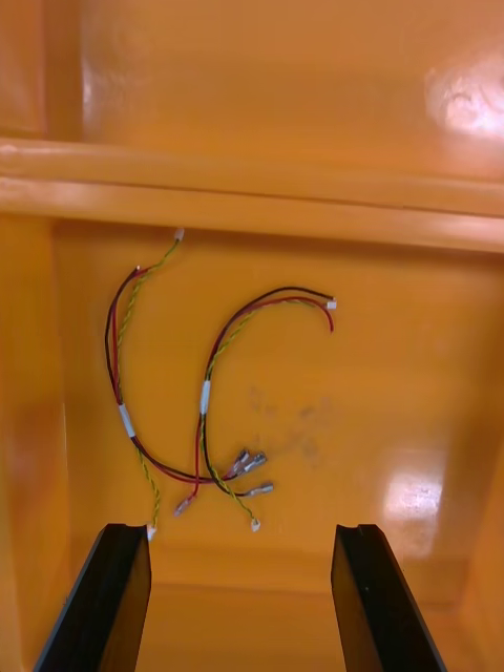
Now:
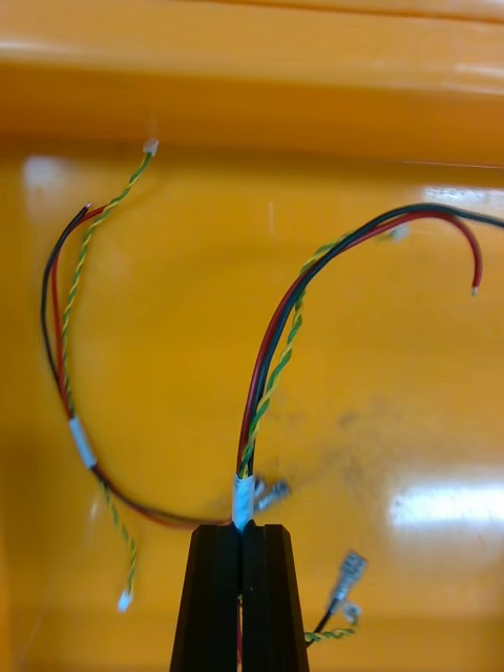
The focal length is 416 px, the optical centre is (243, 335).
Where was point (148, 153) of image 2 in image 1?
[177, 239]
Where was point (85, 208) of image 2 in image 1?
[136, 269]
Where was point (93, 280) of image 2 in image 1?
[139, 315]
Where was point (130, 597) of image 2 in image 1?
[154, 530]
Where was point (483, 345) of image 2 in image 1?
[400, 365]
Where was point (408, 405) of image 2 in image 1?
[348, 404]
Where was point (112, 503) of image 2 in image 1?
[144, 463]
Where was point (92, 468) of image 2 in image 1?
[132, 438]
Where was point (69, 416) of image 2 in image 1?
[119, 403]
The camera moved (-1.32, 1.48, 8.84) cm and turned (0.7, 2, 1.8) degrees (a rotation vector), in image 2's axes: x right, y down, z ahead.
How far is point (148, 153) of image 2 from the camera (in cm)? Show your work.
In image 1: (177, 239)
Lens distortion: small
Corrected for the turn = (177, 239) rotated by (-0.7, -2, -1.8) degrees = (159, 246)
Disparity in y = 246 - 153 = 93 px
Pixels from centre = 246 - 335 = -89 px
Depth = (focal length × move down - pixels from centre × move ahead) / disparity = (416 × 1.48 - (-89) × 8.84) / 93 = (615.68 - (-786.76)) / 93 = 1402.44 / 93 = 15.1 cm
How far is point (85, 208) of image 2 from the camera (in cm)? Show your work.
In image 1: (136, 269)
Lens distortion: small
Corrected for the turn = (136, 269) rotated by (-0.7, -2, -1.8) degrees = (119, 277)
Disparity in y = 277 - 208 = 69 px
Pixels from centre = 277 - 335 = -58 px
Depth = (focal length × move down - pixels from centre × move ahead) / disparity = (416 × 1.48 - (-58) × 8.84) / 69 = (615.68 - (-512.72)) / 69 = 1128.4 / 69 = 16.4 cm
